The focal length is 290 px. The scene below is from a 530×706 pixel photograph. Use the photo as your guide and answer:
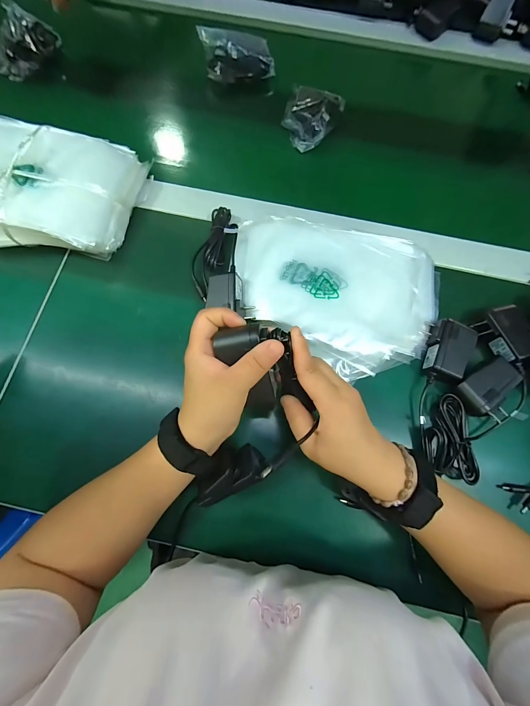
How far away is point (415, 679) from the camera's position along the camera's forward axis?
0.153 m

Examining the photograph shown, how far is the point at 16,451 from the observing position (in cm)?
33.6

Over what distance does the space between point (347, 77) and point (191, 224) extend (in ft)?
1.744

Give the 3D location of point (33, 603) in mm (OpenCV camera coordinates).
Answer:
(-160, 173, 201)

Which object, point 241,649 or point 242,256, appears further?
point 242,256

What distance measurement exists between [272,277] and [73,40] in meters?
0.592

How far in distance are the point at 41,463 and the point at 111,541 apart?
0.146 m

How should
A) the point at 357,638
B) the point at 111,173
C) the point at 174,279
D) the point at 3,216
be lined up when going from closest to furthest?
the point at 357,638
the point at 3,216
the point at 111,173
the point at 174,279

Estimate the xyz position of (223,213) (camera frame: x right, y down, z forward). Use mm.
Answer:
(-58, -193, 404)

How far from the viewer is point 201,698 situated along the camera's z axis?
0.140m

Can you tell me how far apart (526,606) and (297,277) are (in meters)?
0.356

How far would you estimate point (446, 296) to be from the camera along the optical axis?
0.457 meters

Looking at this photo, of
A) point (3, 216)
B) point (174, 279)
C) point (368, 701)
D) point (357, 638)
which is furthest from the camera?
point (174, 279)

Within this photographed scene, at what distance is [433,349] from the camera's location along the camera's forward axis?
13.88 inches

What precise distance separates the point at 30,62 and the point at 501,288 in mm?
838

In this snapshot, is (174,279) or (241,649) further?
(174,279)

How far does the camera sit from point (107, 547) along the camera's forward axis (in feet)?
0.841

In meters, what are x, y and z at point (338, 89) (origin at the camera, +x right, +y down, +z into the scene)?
(0.172, -0.618, 0.683)

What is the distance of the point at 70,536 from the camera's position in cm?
24.7

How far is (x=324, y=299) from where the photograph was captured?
35.4 cm

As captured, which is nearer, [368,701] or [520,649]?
[368,701]

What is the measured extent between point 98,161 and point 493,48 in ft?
2.433

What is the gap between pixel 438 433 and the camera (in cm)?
32.0
